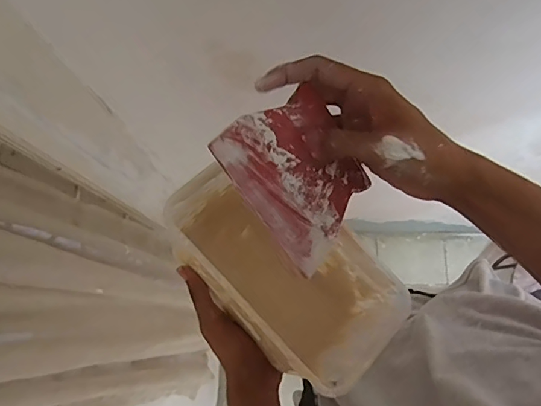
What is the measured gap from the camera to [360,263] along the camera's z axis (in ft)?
1.335

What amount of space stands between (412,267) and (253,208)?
1.842 metres

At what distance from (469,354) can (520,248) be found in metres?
0.102

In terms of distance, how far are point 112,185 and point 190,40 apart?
14.65 inches

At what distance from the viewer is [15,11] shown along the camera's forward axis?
0.636 meters

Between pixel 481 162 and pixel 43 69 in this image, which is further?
pixel 43 69

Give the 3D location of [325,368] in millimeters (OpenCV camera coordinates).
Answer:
(47, 139, 392)

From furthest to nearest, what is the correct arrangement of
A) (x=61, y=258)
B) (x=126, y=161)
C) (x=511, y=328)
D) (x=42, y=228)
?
(x=126, y=161), (x=42, y=228), (x=61, y=258), (x=511, y=328)

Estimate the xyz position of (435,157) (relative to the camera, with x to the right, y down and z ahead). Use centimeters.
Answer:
(11.6, -3.1, 31.9)

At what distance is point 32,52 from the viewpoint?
0.679 metres

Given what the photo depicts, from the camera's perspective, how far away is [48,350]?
2.043 feet

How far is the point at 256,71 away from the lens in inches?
29.83

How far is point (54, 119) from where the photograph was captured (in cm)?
74.4

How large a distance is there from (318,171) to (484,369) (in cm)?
20.3

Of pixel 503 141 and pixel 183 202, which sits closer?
pixel 183 202

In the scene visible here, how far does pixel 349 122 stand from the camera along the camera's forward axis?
0.373 m

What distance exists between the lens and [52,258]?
0.626 m

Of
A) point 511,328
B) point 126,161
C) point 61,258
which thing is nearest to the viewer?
point 511,328

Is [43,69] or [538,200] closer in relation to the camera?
[538,200]

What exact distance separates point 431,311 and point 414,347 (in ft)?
0.133

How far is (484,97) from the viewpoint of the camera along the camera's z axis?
93.4cm

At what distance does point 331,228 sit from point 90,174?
0.618 meters

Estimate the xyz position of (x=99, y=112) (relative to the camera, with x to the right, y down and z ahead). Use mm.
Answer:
(-319, -169, 887)
